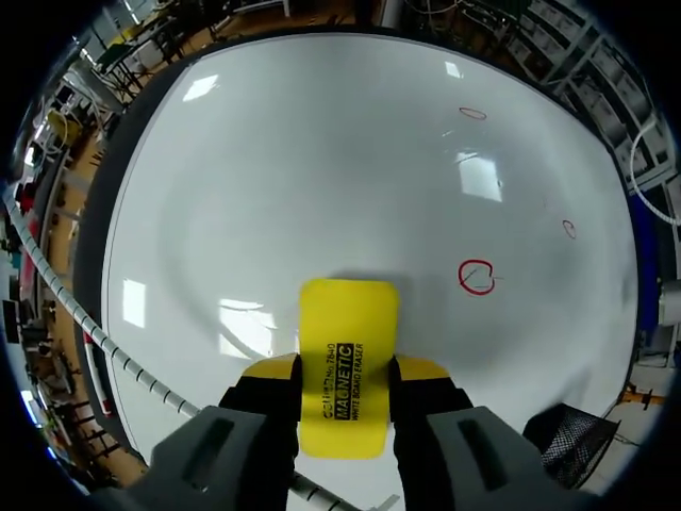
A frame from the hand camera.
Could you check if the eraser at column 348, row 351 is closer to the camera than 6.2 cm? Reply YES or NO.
NO

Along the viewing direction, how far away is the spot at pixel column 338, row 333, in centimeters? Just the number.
10.0

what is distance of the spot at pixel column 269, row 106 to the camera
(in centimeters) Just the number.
15.8

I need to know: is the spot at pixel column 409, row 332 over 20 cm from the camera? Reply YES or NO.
NO

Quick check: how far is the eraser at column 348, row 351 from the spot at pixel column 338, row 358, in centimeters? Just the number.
0.6

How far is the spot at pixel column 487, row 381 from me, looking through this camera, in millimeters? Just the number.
126

